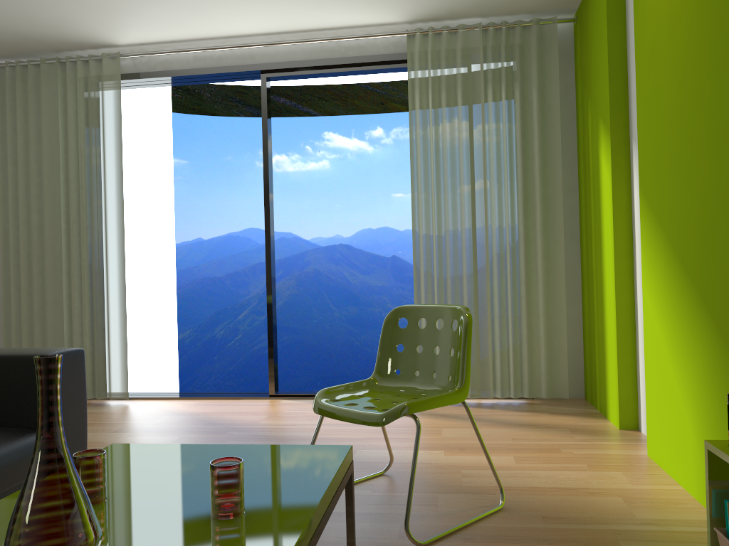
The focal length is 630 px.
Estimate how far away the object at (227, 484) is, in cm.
143.8
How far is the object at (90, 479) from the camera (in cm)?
154.2
